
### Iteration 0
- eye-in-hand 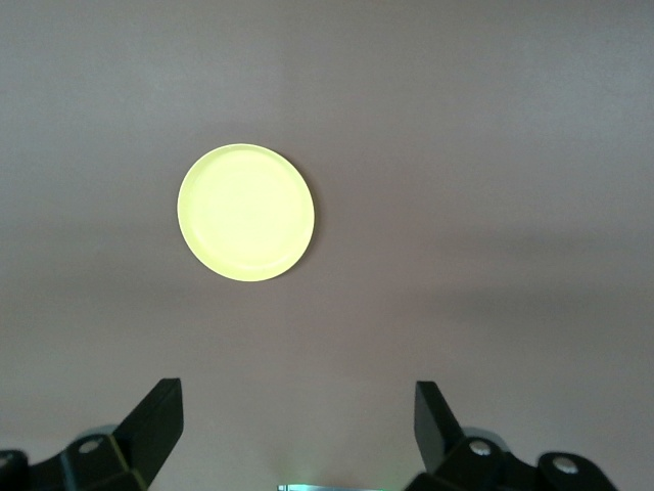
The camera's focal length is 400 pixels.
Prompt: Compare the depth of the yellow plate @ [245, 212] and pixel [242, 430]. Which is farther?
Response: pixel [242, 430]


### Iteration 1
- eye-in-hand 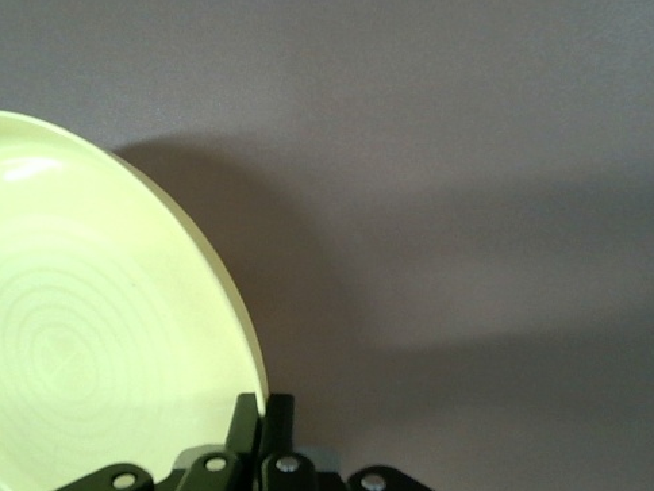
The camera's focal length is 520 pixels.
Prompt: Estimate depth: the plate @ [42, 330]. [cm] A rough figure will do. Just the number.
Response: 20


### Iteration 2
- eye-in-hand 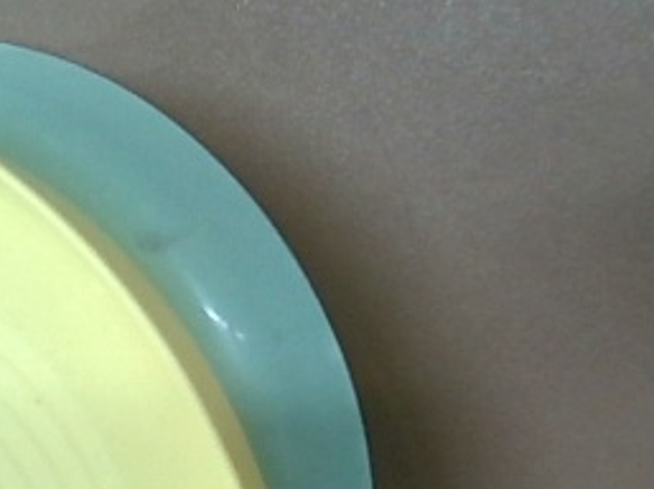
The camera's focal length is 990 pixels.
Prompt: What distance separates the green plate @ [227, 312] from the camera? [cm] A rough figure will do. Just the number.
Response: 18

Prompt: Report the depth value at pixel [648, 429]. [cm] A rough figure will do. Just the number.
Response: 16

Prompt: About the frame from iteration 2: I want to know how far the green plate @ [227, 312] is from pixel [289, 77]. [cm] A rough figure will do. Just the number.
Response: 4

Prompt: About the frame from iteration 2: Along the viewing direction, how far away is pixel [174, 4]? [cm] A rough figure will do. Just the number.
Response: 19

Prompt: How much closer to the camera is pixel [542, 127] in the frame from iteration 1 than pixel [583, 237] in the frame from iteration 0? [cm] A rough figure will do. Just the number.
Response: 31

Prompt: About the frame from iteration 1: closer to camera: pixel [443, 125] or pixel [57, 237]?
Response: pixel [57, 237]

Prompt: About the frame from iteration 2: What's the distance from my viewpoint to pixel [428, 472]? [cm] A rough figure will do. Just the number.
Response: 18

